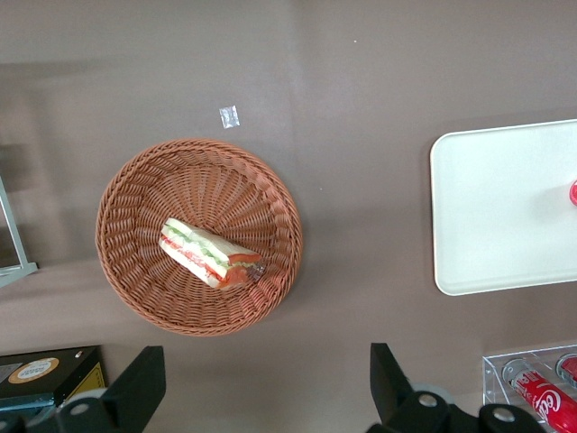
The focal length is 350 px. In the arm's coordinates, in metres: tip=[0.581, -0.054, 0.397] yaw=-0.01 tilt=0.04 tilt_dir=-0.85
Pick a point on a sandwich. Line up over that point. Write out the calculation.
Sandwich: at (208, 253)
Going straight down, the gripper lands at: (275, 209)
Error right in the image: about -0.088 m
Error up in the image: about -0.047 m
Image right, in the arm's axes = (cos(yaw), sin(yaw)) = (cos(-0.01), sin(-0.01)) = (1.000, -0.010)
Image up, in the arm's axes = (-sin(yaw), cos(yaw)) = (0.010, 1.000)
Move = error right * image right + error up * image up = -0.088 * (1.000, -0.010) + (-0.047) * (0.010, 1.000) = (-0.088, -0.046) m
Goal = tip + move = (0.581, -0.054) + (-0.088, -0.046) = (0.493, -0.100) m
Length of the move = sqrt((-0.088)^2 + (-0.046)^2) = 0.099 m
Lined up already (within 0.02 m)? 0.099 >= 0.02, so no
